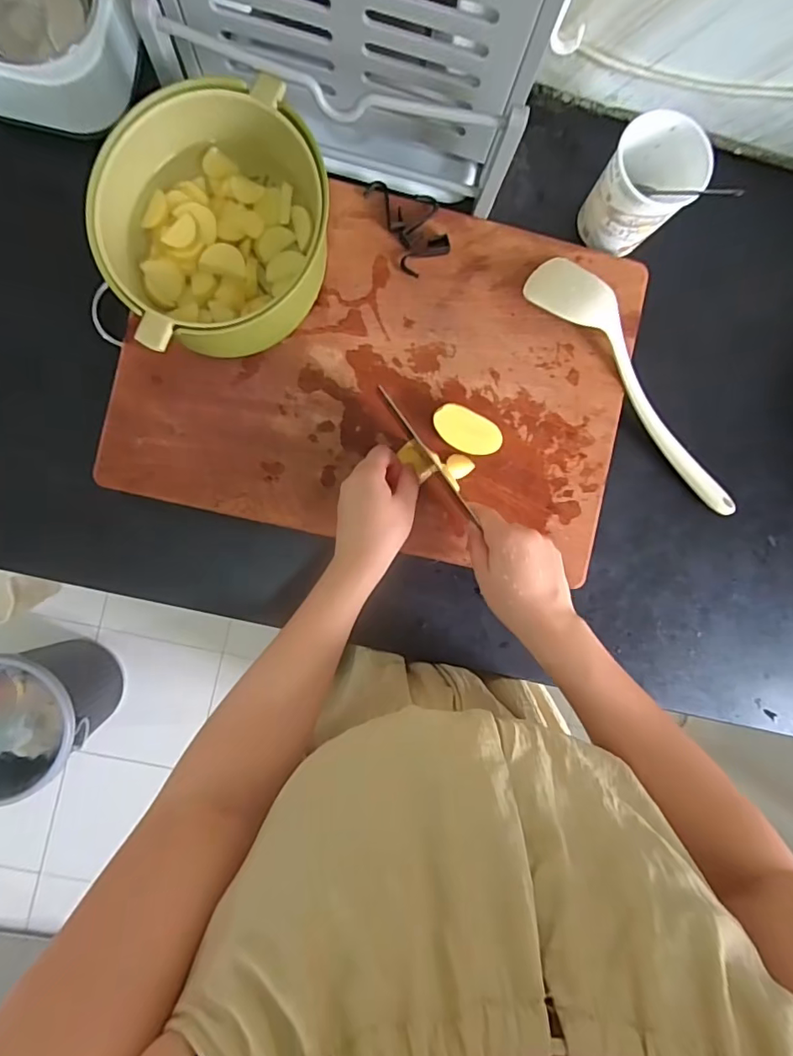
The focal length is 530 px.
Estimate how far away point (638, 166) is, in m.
0.471
